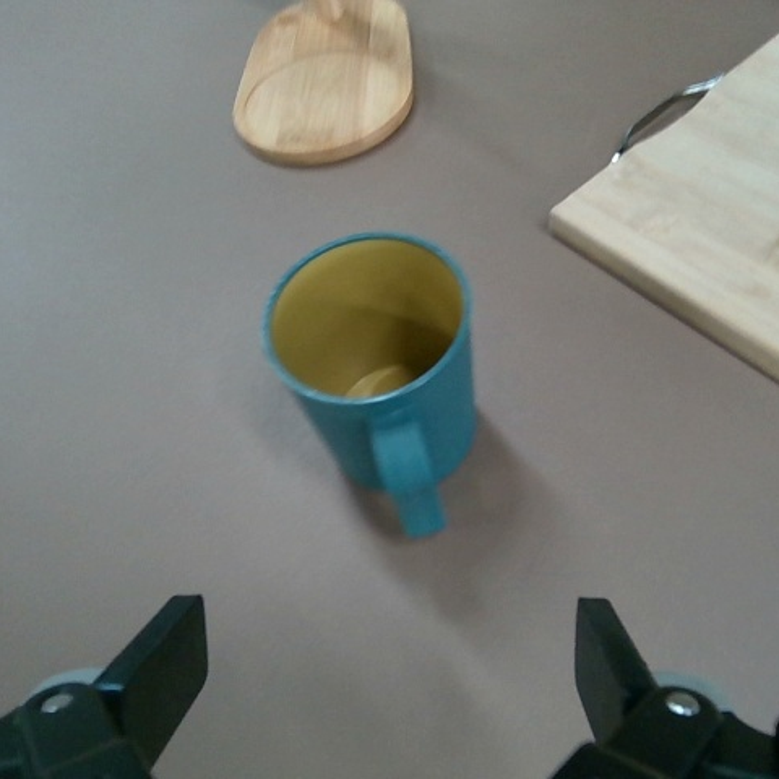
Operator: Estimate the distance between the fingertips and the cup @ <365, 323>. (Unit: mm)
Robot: 173 millimetres
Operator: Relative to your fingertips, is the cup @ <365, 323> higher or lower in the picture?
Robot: higher
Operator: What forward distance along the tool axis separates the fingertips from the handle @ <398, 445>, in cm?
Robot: 6 centimetres
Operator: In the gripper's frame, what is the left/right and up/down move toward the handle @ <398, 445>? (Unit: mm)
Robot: left: 1 millimetre, then up: 39 millimetres
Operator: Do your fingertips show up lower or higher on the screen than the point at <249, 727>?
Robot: higher
